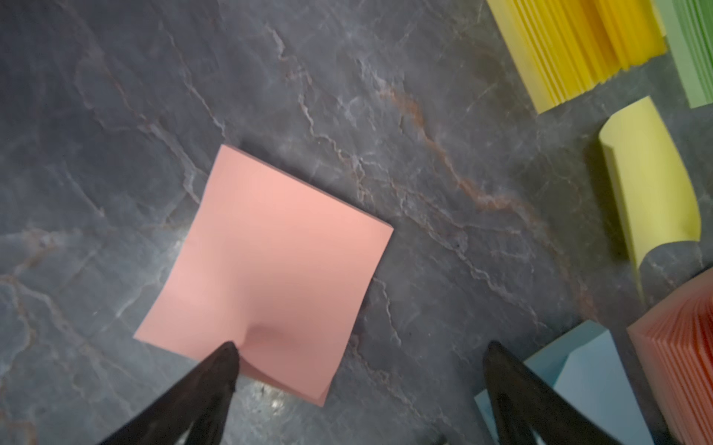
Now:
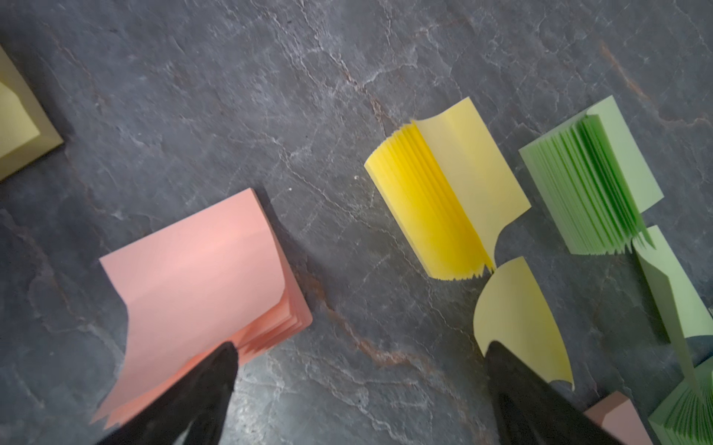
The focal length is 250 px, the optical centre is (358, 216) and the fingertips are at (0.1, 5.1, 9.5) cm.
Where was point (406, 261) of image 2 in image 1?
[515, 94]
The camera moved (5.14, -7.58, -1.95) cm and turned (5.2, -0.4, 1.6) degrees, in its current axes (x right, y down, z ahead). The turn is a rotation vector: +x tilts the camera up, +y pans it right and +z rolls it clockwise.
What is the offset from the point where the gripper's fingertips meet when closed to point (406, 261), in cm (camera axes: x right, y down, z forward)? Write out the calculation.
In image 1: (515, 94)
Lens distortion: small
Without the rotation = (515, 94) rotated by (-5.2, 0.4, -1.6) degrees = (508, 116)
Parallax in y = 116 - 261 = -145 px
Pixels from centre = 116 - 216 = -100 px
Depth = (focal length · move down - pixels from centre · move ahead) / parallax = (250 · (-7.58) - (-100) · (-1.95)) / (-145) = (-1895 - 195) / (-145) = -2090 / (-145) = 14.4 cm
Right of the camera ≈ 2.8 cm
Down from the camera ≈ 2.4 cm
Offset = (right, down, depth) - fingertips = (2.8, 2.4, 14.4) - (0.1, 5.1, 9.5) = (2.7, -2.7, 4.9) cm
Would closing now pinch that exact spot? no
